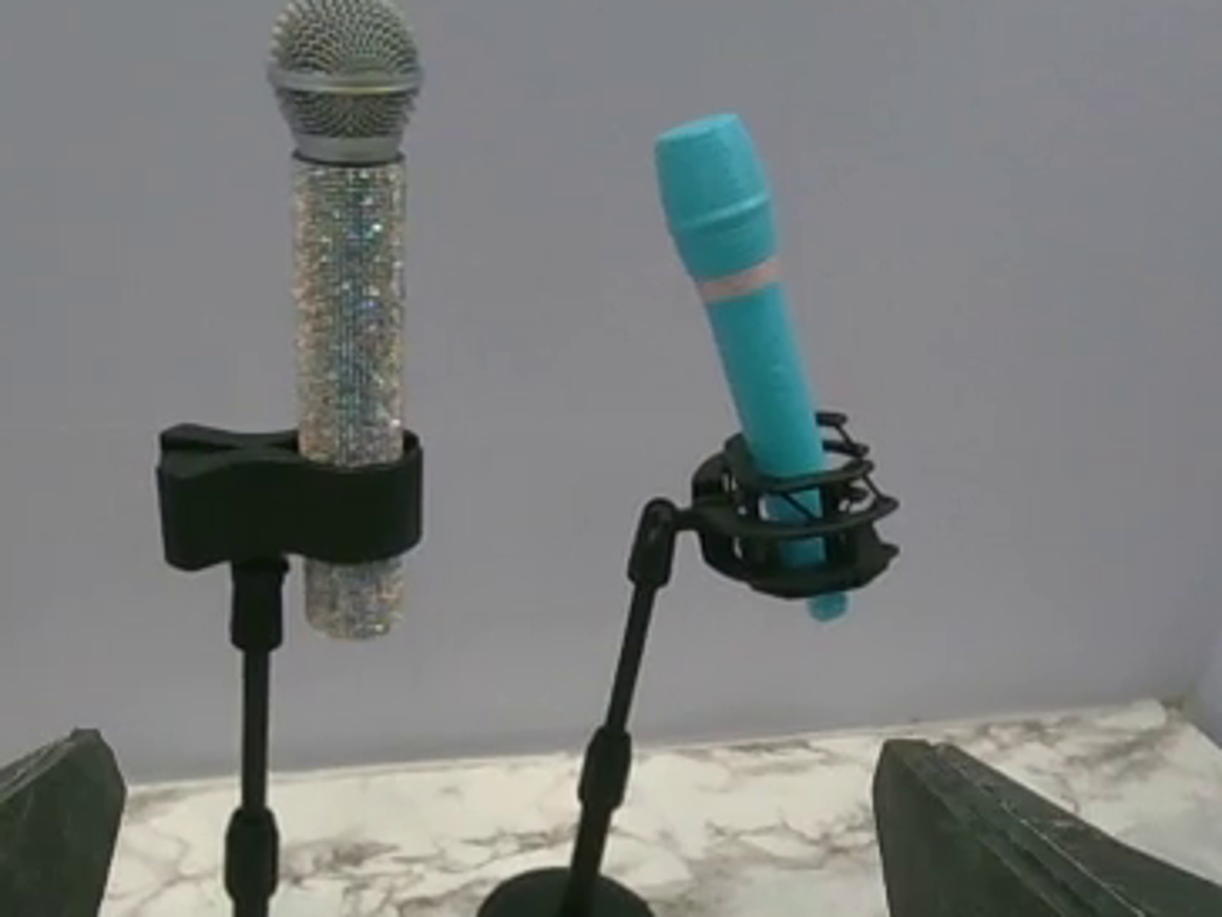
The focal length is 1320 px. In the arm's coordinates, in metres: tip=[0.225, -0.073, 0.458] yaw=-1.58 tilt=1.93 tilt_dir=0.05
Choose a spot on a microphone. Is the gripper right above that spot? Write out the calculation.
Microphone: pixel (344, 75)
Where the gripper would land: below the image
Error right in the image ≈ -0.068 m
Error up in the image ≈ 0.328 m
Image right, in the arm's axes = (cos(yaw), sin(yaw)) = (cos(-1.58), sin(-1.58)) = (-0.009, -1.000)
Image up, in the arm's axes = (-sin(yaw), cos(yaw)) = (1.000, -0.009)
Move = error right × image right + error up × image up = -0.068 × (-0.009, -1.000) + 0.328 × (1.000, -0.009) = (0.329, 0.065) m
Goal = tip + move = (0.225, -0.073) + (0.329, 0.065) = (0.554, -0.008) m
Distance to move = √(0.329² + 0.065²) = 0.335 m
Lined up (within 0.02 m)? 0.335 ≥ 0.02, so no
